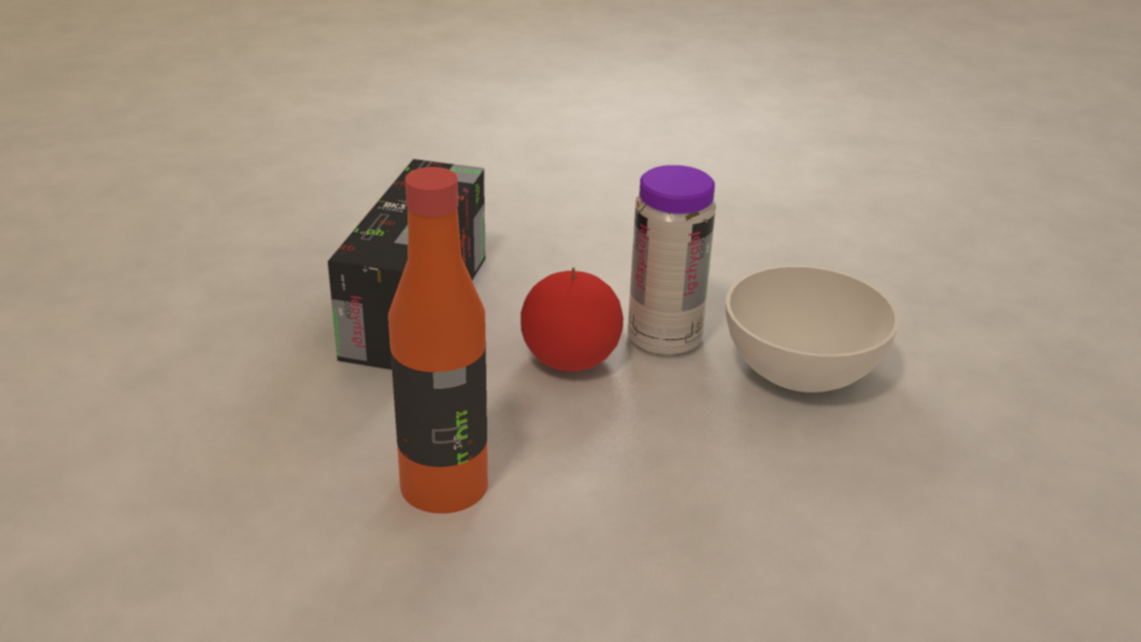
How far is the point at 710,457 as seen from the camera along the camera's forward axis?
2.758 feet

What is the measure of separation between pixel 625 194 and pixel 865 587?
21.66 inches

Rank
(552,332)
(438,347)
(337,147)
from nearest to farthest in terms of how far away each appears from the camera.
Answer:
(438,347) < (552,332) < (337,147)

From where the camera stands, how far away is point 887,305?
91.4cm

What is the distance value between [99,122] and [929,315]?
0.898m

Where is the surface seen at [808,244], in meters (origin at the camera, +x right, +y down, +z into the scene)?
(0.222, -0.071, 1.107)

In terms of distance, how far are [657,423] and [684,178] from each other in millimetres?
185

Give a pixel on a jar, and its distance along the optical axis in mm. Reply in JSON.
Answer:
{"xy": [671, 259], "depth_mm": 892}

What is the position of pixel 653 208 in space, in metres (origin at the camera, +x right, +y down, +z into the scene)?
(0.062, -0.084, 0.881)

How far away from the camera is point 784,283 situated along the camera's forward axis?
0.961 meters

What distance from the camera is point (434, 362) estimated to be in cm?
71.8

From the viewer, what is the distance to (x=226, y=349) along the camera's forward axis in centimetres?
93.9

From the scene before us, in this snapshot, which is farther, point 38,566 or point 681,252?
point 681,252

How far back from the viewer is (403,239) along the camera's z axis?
2.977ft

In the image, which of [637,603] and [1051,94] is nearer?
[637,603]

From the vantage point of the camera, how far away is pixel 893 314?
2.958 ft

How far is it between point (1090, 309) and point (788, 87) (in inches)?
20.84

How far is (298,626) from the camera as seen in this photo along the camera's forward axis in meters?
0.699
